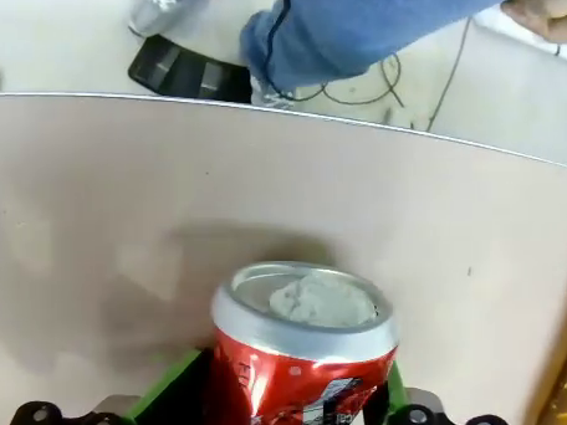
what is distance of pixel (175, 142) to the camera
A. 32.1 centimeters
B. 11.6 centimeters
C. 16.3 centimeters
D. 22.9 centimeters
B
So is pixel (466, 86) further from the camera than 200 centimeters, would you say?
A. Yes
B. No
B
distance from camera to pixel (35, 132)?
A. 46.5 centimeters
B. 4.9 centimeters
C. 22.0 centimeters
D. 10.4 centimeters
D
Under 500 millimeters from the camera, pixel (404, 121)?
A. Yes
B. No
B
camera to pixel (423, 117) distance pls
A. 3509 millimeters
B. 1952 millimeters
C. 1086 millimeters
C
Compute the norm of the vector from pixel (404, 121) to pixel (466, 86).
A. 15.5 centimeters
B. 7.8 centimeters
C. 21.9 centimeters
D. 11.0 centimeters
C
